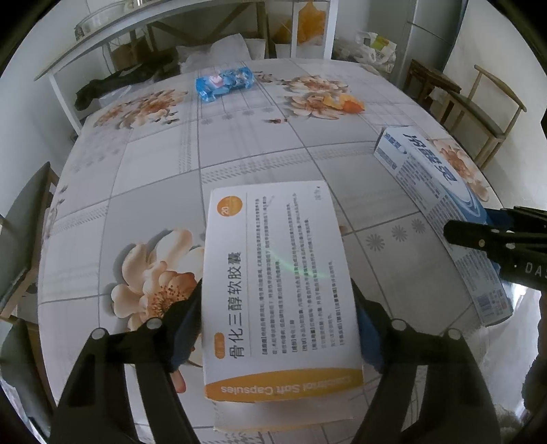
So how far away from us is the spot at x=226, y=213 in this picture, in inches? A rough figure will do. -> 4
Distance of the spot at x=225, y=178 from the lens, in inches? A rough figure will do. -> 7
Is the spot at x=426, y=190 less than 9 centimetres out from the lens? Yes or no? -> No
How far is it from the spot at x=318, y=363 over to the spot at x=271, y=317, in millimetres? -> 28
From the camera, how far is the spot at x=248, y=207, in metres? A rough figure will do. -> 0.11
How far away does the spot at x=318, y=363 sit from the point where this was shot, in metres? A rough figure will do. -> 0.07
